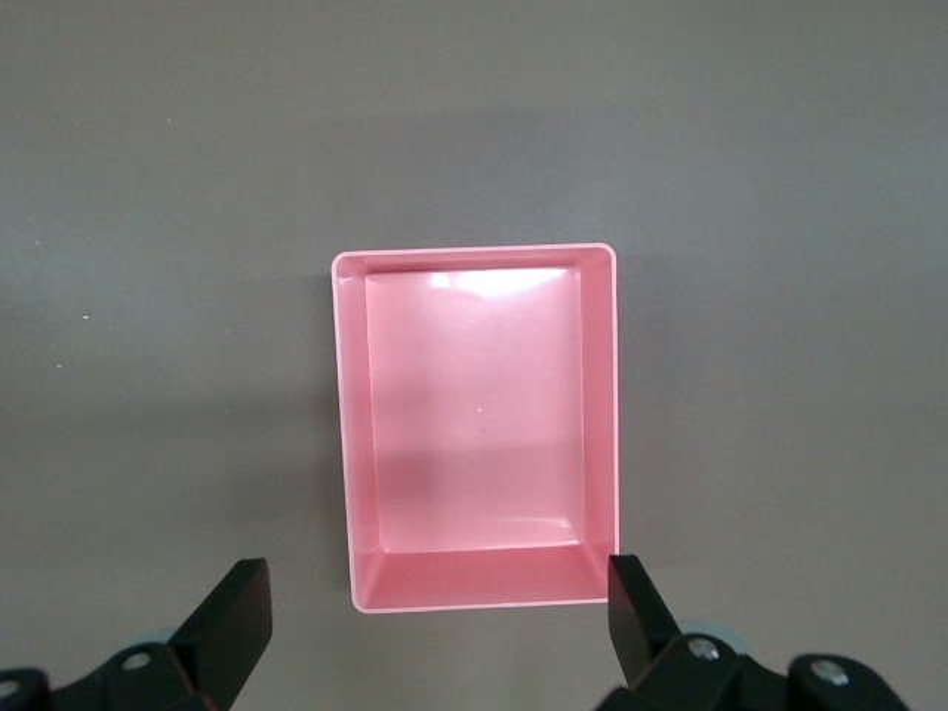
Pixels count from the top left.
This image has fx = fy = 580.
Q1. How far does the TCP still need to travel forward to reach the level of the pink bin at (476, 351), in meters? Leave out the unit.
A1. 0.429

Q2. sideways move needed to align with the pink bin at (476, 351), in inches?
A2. right 0.5

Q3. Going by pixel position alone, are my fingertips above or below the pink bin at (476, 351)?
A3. below

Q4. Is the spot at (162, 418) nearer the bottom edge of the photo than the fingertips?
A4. no

